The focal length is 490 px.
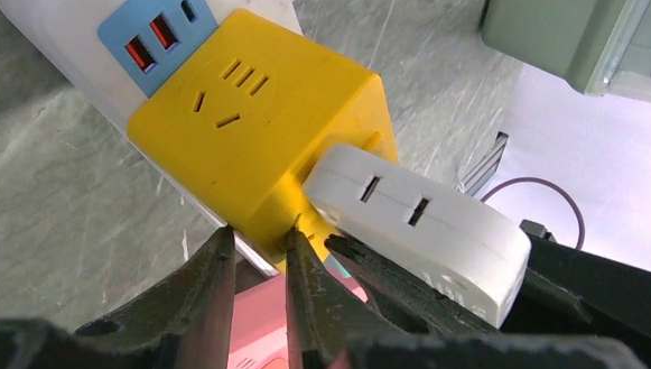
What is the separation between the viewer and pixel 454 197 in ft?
0.357

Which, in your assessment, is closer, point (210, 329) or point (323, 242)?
point (210, 329)

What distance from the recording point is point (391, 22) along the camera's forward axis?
33.0cm

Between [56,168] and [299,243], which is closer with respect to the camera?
[299,243]

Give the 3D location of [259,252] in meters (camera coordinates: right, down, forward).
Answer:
(-0.019, 0.019, 0.136)

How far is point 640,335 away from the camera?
5.37 inches

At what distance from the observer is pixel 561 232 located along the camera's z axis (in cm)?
84.0

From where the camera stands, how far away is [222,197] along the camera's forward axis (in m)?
0.126

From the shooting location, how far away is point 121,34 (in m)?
0.130

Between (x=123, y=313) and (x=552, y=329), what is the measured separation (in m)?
0.129

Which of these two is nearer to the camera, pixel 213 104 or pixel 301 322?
pixel 301 322

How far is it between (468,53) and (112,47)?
41.8cm

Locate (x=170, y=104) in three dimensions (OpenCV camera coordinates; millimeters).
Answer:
(-46, -24, 139)

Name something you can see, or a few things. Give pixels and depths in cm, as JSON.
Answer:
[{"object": "plug", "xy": [417, 223], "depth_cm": 11.0}, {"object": "raised yellow outlet", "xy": [254, 122], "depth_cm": 13.2}]

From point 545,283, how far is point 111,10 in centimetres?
14.1

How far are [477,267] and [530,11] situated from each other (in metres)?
0.396

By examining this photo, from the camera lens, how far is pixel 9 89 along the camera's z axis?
0.142 m

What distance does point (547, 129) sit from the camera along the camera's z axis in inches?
30.84
